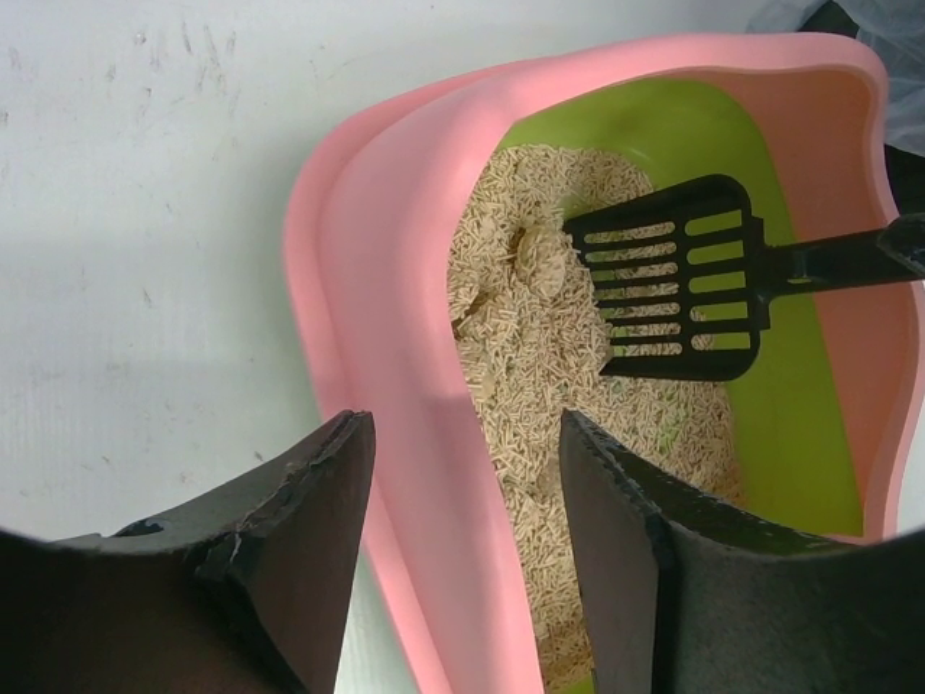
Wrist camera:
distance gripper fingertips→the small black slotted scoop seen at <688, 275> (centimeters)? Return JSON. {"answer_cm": 19.3}
